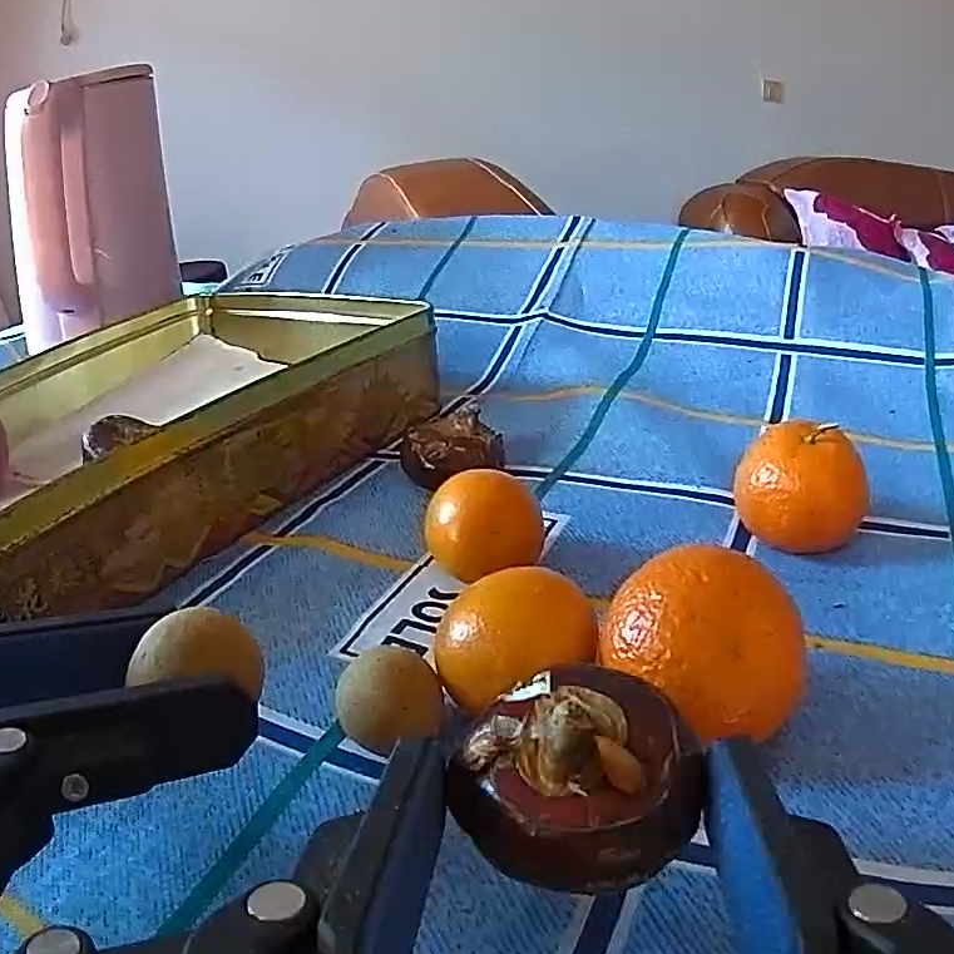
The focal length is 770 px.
(1) depth of the dark brown chestnut-like fruit seen at (563, 810)
Reply in plain English.
Solution: 10.6 centimetres or so.
(2) Can I get the width of the dark brown chestnut-like fruit seen at (563, 810)? Reply in plain English.
Solution: Around 3.6 centimetres across.
(3) Could you tell me how far apart the orange seen at (702, 623) and the dark brown chestnut-like fruit seen at (563, 810) really are? Reply in plain English.
Solution: Somewhere around 6.3 centimetres.
